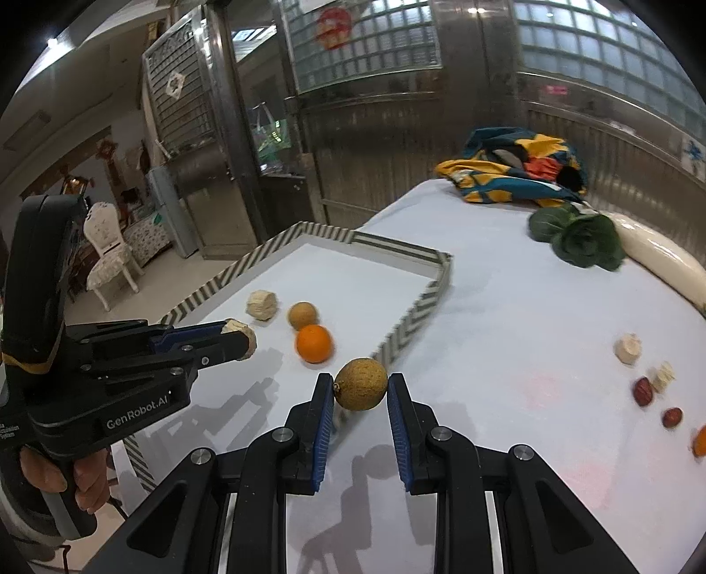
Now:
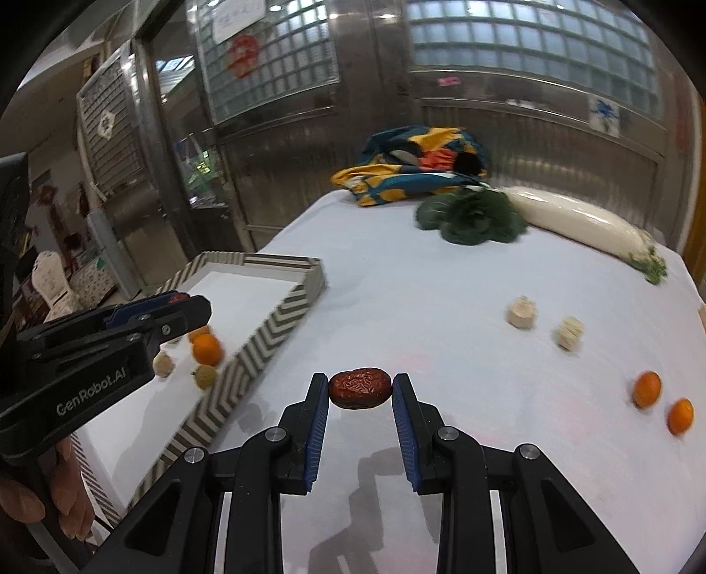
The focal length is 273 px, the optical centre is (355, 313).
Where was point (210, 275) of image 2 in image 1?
[304, 248]
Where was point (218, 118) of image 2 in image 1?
[301, 88]
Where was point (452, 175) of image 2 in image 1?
[558, 187]
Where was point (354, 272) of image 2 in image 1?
[476, 274]
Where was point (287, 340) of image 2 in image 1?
[413, 340]
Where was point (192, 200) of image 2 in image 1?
[262, 167]
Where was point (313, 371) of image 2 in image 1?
[446, 381]
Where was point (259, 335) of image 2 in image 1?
[396, 333]
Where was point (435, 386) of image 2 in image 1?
[557, 410]
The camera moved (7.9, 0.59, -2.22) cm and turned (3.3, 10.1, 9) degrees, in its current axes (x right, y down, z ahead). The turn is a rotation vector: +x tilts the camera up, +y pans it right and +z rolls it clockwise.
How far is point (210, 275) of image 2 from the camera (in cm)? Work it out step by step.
Same point in image 1: (304, 248)
Lens distortion: too large to triangulate
Depth ≈ 38.5 cm
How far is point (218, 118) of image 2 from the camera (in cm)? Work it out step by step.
Same point in image 1: (301, 88)
Lens distortion: too large to triangulate
Depth ≈ 80.1 cm
